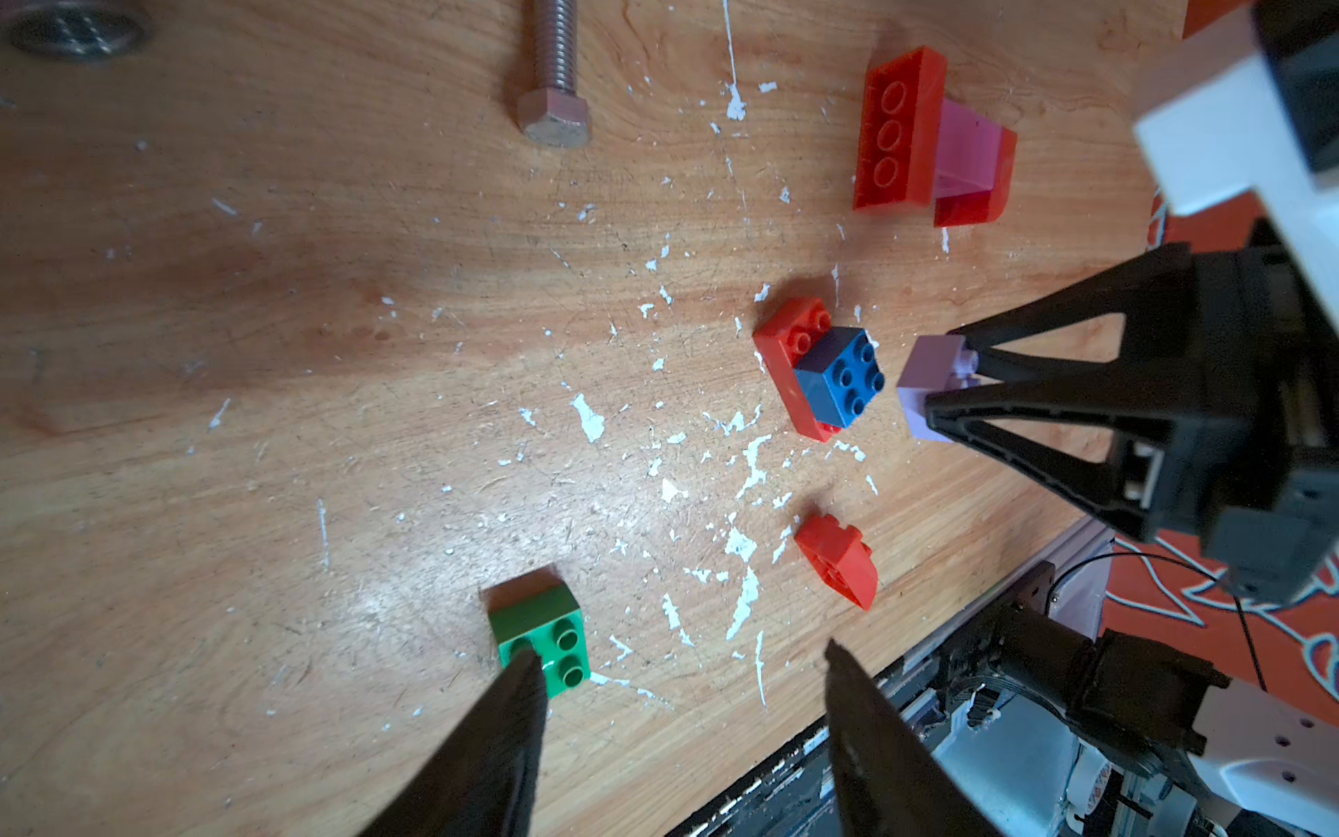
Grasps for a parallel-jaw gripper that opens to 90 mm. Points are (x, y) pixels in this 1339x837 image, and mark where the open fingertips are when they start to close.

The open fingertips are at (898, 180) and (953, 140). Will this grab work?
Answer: No

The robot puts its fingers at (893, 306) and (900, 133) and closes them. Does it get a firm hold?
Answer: No

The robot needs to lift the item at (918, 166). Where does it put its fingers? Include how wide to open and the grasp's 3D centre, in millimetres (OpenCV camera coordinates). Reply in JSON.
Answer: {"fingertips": [[907, 40], [913, 221]], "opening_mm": 83, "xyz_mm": [127, -137, 254]}

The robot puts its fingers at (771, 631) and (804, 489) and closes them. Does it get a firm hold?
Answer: No

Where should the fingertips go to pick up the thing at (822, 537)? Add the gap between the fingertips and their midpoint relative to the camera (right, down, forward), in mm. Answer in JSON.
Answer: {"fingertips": [[808, 586], [852, 522]], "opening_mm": 46, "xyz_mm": [92, 82, 281]}

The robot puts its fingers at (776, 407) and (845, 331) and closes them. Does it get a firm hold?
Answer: Yes

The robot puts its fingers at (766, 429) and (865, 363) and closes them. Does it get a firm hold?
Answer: Yes

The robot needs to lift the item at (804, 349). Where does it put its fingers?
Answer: [[771, 429], [850, 317]]

